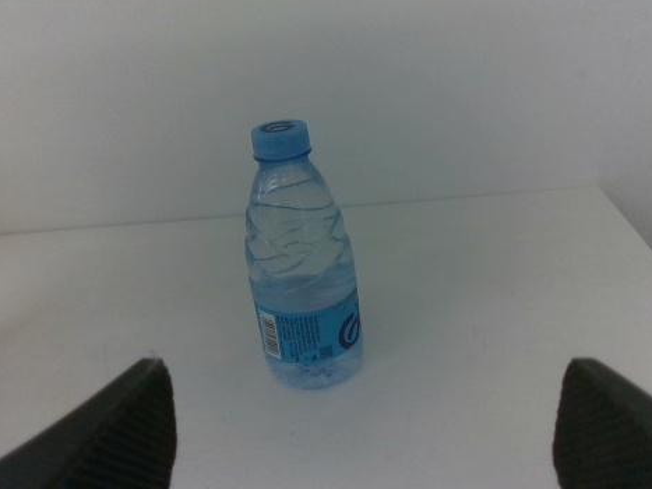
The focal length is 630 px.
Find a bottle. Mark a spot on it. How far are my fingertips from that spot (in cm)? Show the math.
Where the fingertips would meet: pixel (362, 411), depth ~ 11.9 cm
Bottle: pixel (302, 280), depth ~ 35.7 cm
Ahead = object depth - fingertip depth = 35.7 - 11.9 = 23.8 cm
Right of the fingertips ~ -1.9 cm
Down from the fingertips ~ -1.0 cm
Straight-line distance = sqrt(ahead**2 + right**2 + down**2) = sqrt(23.8**2 + (-1.9)**2 + (-1.0)**2) = 23.9 cm
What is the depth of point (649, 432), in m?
0.088
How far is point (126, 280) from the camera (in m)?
0.558
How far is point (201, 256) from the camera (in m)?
0.586
